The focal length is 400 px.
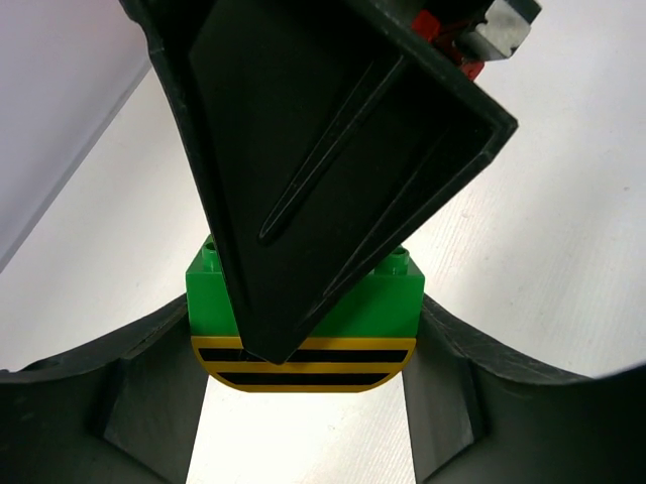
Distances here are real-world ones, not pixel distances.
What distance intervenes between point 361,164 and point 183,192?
1.427ft

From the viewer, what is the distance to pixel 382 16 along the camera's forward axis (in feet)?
0.219

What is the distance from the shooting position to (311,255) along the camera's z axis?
0.092 m

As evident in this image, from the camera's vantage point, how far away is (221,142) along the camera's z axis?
8.0 cm

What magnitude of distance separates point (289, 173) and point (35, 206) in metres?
0.593

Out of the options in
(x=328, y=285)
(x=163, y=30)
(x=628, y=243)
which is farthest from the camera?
(x=628, y=243)

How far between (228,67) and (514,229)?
0.367m

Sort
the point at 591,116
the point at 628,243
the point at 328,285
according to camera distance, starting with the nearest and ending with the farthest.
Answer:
the point at 328,285 < the point at 628,243 < the point at 591,116

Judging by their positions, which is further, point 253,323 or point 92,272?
point 92,272

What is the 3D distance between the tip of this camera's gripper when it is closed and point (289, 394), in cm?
25.2

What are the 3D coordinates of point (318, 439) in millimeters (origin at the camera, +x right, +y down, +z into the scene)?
(0, 171, 351)

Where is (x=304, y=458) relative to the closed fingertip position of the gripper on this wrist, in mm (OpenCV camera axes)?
(-7, 170, 199)

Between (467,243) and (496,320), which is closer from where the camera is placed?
(496,320)

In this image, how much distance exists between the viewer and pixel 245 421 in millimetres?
87

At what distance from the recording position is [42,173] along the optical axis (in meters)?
0.532

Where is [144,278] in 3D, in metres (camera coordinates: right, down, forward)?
(-0.197, 0.035, 0.446)

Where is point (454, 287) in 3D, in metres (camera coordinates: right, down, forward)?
(0.128, 0.037, 0.370)

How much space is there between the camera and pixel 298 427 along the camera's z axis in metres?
0.358

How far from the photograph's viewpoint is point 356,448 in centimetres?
6.3

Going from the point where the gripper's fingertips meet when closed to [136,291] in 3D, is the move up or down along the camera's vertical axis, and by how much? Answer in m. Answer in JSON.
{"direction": "down", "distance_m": 0.032}

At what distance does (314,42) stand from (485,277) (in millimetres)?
341

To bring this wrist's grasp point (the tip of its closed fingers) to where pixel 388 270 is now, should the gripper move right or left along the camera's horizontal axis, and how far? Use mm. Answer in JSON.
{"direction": "right", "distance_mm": 25}

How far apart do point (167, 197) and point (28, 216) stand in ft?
0.712

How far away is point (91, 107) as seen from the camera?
55.5 centimetres

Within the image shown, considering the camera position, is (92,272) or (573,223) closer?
(573,223)

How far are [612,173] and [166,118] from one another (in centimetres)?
51.9

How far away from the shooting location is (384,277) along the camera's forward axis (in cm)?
11.2
